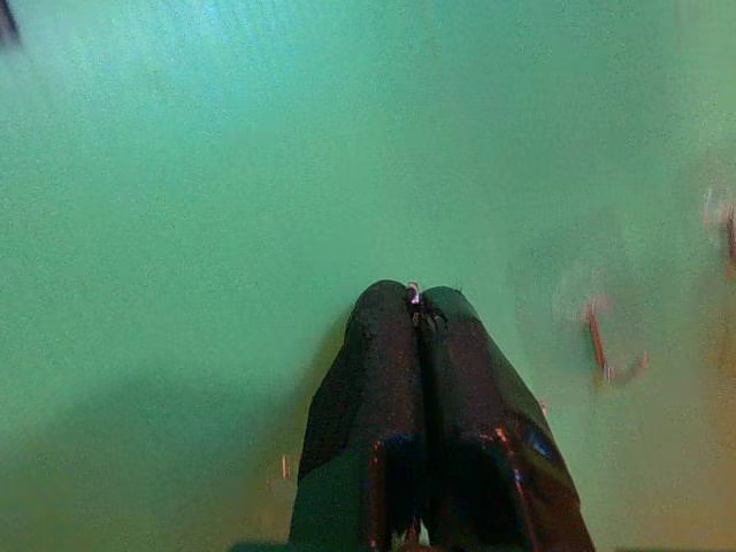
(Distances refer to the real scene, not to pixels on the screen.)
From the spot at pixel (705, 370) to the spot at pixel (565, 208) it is 9.5 cm.
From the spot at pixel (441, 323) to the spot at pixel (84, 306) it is 6.3 cm.
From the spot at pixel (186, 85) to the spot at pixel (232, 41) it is 1.3 cm.
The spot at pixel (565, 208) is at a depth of 13.4 cm.
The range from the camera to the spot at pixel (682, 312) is 16.4 cm.
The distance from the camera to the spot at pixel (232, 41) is 9.1 cm.
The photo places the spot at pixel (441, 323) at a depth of 8.6 cm.
